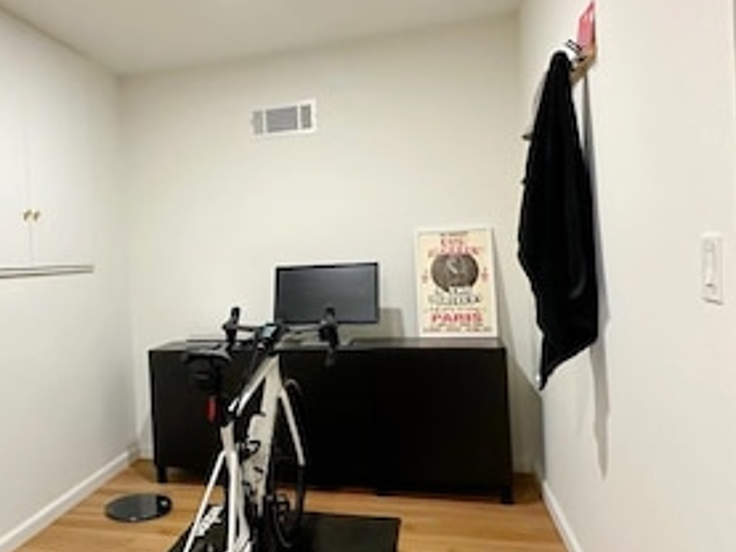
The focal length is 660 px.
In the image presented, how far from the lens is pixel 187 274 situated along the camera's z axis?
388 centimetres

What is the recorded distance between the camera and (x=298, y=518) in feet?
8.94

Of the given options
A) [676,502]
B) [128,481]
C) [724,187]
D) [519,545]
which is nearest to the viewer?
[724,187]

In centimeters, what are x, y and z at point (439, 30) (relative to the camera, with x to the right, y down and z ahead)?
(31, -132, 377)

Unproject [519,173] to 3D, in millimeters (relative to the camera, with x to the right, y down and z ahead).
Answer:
(697, -531, 3757)

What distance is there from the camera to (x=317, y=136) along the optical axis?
12.5ft

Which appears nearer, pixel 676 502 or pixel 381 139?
pixel 676 502

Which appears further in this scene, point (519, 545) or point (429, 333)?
point (429, 333)

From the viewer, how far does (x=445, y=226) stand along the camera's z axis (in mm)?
3804

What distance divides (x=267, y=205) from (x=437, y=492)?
5.85ft

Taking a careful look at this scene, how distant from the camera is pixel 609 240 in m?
2.11

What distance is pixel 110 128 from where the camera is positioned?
12.1 feet

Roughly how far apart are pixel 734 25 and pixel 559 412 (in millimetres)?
2072

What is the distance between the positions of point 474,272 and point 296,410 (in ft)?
4.15

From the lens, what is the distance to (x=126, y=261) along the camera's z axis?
3.87m

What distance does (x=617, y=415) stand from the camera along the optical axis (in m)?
2.15

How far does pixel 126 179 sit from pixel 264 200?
2.95ft

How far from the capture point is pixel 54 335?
9.83ft

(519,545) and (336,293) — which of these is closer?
(519,545)

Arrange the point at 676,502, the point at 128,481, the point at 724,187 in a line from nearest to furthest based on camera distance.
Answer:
the point at 724,187 < the point at 676,502 < the point at 128,481

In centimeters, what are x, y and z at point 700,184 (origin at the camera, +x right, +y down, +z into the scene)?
(59, -18, 149)

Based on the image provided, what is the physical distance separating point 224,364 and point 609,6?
1.44 m

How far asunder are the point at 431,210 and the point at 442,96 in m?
0.61
